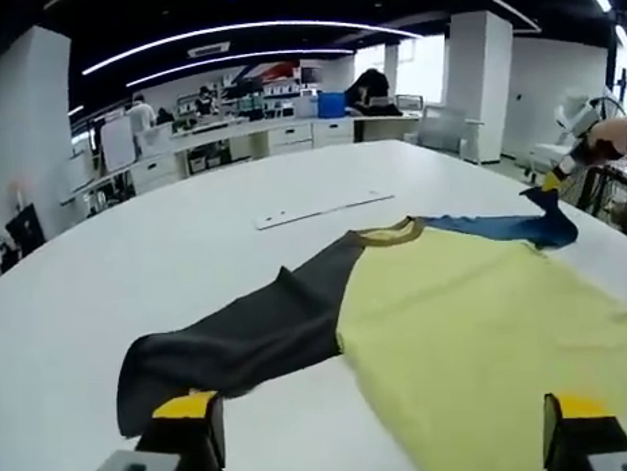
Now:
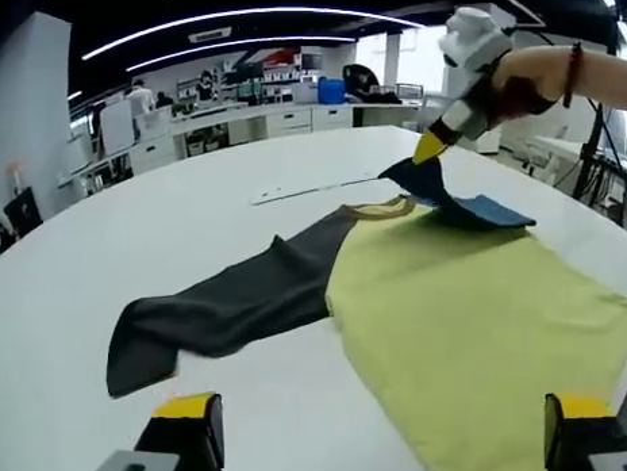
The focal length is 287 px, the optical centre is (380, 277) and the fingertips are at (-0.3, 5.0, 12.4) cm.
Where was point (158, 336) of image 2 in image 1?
[169, 375]
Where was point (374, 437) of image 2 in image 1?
[386, 467]
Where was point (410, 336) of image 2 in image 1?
[422, 369]
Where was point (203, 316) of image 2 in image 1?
[213, 353]
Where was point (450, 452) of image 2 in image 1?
out of view
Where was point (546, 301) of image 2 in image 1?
[557, 321]
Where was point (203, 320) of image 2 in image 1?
[214, 358]
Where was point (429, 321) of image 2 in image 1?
[441, 352]
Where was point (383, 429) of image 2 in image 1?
[395, 460]
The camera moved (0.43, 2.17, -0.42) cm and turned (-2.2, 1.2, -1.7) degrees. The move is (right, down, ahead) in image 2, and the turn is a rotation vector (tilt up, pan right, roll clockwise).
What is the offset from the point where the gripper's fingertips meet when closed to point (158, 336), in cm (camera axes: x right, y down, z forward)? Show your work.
In image 1: (169, 375)
Lens distortion: too large to triangulate
Depth by eye ≈ 21.5 cm
Right of the camera ≈ -21.9 cm
Down from the camera ≈ 5.8 cm
From the fingertips = (right, down, depth) − fingertips = (-21.9, 5.8, 21.5) − (-0.3, 5.0, 12.4) = (-21.6, 0.8, 9.1) cm
Between the fingers? no
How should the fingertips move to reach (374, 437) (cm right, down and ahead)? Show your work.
In image 1: (386, 467)
Lens distortion: too large to triangulate
Depth by eye ≈ 17.9 cm
Right of the camera ≈ -0.4 cm
Down from the camera ≈ 11.2 cm
From the fingertips = (right, down, depth) − fingertips = (-0.4, 11.2, 17.9) − (-0.3, 5.0, 12.4) = (-0.1, 6.2, 5.5) cm
Between the fingers? no
